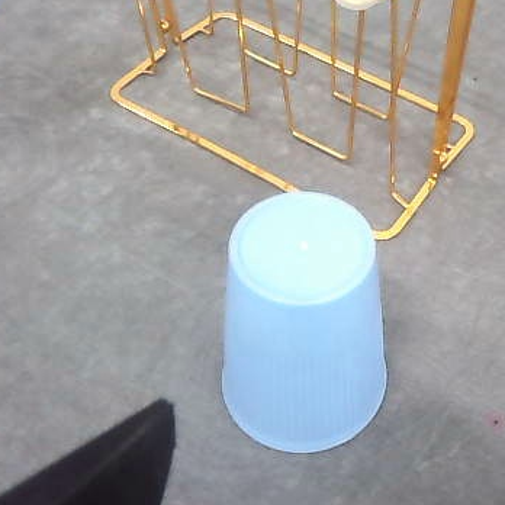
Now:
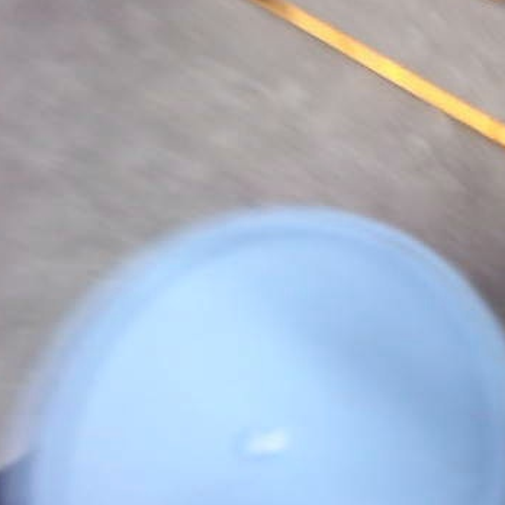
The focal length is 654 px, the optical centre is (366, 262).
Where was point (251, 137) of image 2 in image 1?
[217, 218]
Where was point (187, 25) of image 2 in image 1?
[175, 162]
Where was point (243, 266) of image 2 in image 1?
[293, 205]
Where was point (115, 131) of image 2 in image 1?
[133, 212]
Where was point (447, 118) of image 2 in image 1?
hidden
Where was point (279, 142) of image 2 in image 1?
[233, 222]
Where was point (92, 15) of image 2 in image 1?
[112, 152]
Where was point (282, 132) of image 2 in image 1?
[234, 217]
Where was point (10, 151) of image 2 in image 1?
[64, 220]
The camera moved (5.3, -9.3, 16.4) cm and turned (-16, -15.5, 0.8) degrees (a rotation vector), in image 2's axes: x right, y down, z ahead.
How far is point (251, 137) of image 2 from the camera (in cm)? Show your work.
In image 1: (217, 218)
Lens distortion: small
With the camera's turn undone = (217, 218) rotated by (16, 15.5, -0.8) degrees = (392, 29)
Shift in x = 392 − 251 = 141 px
Pixels from centre = 392 − 366 = 26 px
Depth = (focal length × move right − pixels from centre × move ahead) ÷ shift = (654 × 5.3 − 26 × 16.4) ÷ 141 = (3466.2 − 426.4) ÷ 141 = 3039.8 ÷ 141 = 21.6 cm
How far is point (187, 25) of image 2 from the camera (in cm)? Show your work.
In image 1: (175, 162)
Lens distortion: small
With the camera's turn undone = (175, 162) rotated by (16, 15.5, -0.8) degrees = (347, -29)
Shift in x = 347 − 187 = 160 px
Pixels from centre = 347 − 366 = -19 px
Depth = (focal length × move right − pixels from centre × move ahead) ÷ shift = (654 × 5.3 − (-19) × 16.4) ÷ 160 = (3466.2 − (-311.6)) ÷ 160 = 3777.8 ÷ 160 = 23.6 cm
